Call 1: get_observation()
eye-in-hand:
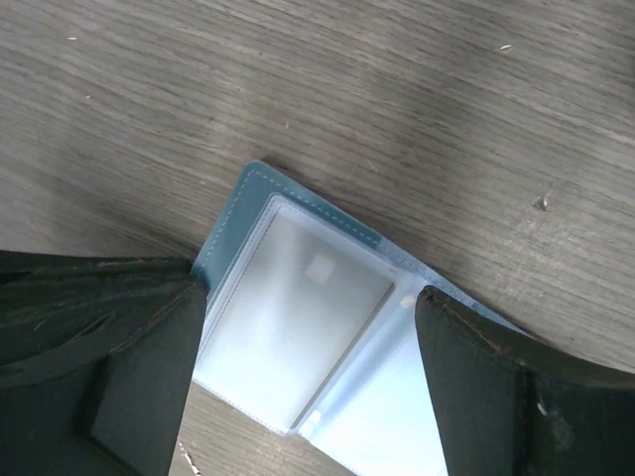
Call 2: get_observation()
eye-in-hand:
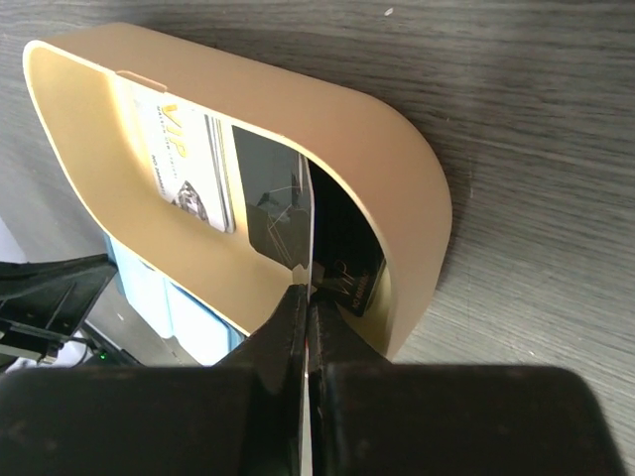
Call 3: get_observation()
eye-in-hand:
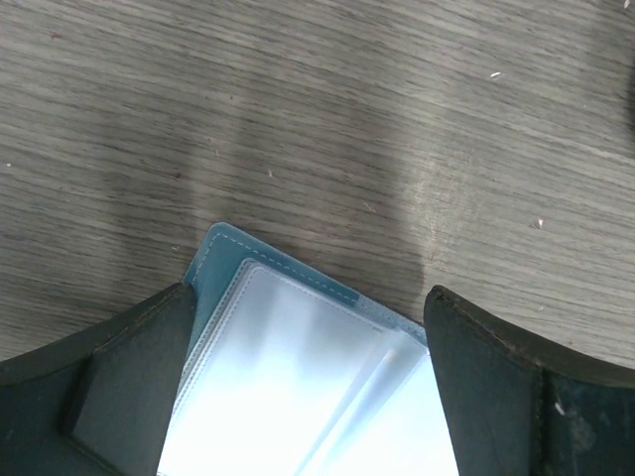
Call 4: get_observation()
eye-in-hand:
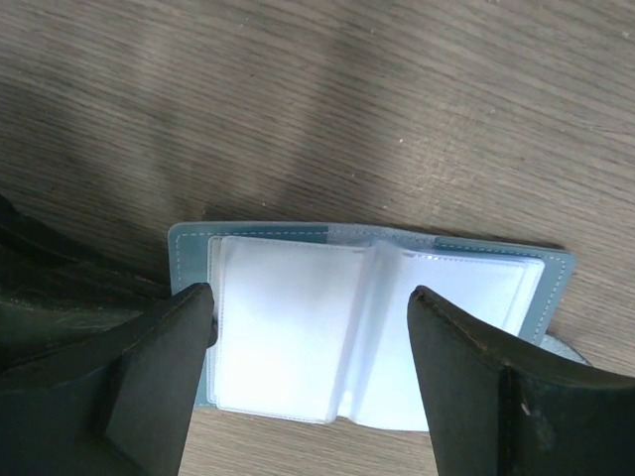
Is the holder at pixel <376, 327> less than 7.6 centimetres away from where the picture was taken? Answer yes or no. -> No.
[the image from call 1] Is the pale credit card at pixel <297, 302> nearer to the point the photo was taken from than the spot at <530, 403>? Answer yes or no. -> No.
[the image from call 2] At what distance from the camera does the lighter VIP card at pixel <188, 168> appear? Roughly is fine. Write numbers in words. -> Twenty-one centimetres.
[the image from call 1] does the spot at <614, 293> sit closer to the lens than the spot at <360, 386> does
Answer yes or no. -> Yes.
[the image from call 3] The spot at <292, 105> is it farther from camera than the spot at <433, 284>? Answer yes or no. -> No.
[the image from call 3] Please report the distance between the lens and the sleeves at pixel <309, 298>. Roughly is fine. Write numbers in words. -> Sixteen centimetres.
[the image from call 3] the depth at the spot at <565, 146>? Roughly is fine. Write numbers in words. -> Fourteen centimetres.
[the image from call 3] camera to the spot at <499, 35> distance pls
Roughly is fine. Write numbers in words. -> Thirteen centimetres.
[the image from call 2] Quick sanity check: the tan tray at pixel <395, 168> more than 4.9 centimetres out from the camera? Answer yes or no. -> Yes.
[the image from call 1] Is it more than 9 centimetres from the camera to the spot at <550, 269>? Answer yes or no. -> Yes.
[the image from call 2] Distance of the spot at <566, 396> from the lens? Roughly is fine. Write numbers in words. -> Three centimetres.
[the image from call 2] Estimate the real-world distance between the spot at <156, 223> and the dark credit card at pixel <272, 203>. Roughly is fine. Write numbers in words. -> Nine centimetres.
